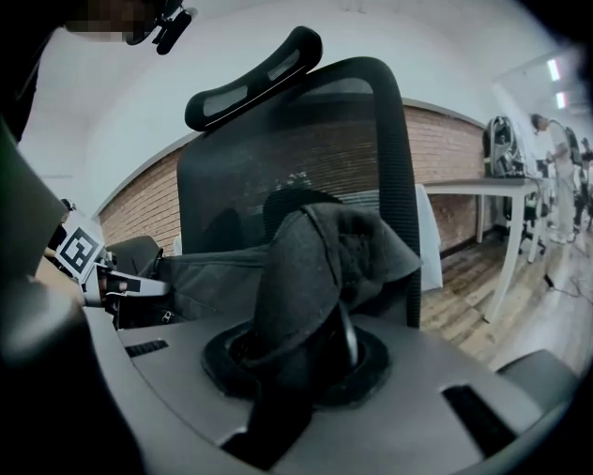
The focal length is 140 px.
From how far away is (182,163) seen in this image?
11.36 inches

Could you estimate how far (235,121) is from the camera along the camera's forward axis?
23.4 cm

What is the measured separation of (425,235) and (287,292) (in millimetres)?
467

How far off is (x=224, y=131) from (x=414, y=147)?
1.304m

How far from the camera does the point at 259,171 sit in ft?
0.686

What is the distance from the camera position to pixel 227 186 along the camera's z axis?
0.761 feet

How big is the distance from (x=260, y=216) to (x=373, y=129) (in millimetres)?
203

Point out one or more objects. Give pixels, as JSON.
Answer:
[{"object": "white table", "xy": [516, 229]}, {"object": "bag", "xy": [316, 271]}]

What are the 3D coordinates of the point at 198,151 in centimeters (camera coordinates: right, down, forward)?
(-23.5, -20.4, 26.9)

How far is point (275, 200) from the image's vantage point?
0.650ft

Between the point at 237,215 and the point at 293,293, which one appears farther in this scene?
the point at 237,215

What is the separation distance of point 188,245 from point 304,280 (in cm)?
31.2

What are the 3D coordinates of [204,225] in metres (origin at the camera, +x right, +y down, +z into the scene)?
(-0.183, -0.023, 0.253)

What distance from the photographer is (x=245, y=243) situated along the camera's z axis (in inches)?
8.55

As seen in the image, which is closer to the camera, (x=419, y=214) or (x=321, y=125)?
(x=321, y=125)

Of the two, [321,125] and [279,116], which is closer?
[321,125]

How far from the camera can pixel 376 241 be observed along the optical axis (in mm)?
102

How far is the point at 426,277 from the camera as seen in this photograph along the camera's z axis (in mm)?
349
